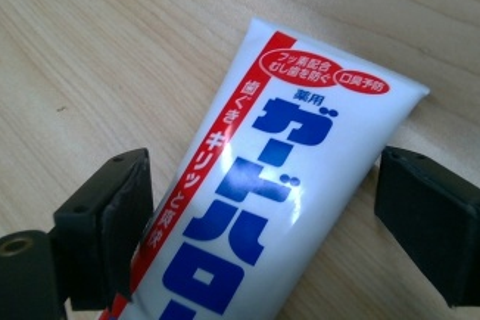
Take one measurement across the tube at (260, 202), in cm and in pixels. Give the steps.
Actual size ≈ 4.6 cm
Edges: (182, 162), (325, 235)
Size in pixels = √((325 - 182)² + (235 - 162)²) = 161 px
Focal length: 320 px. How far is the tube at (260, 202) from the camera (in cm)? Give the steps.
Depth = focal length × actual size / size in pixels = 320 × 4.6 / 161 = 9.1 cm
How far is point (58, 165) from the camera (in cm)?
12.6
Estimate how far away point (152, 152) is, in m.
0.120
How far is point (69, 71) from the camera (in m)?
0.132
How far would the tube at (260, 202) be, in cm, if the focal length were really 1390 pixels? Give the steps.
Depth = focal length × actual size / size in pixels = 1390 × 4.6 / 161 = 39.7 cm
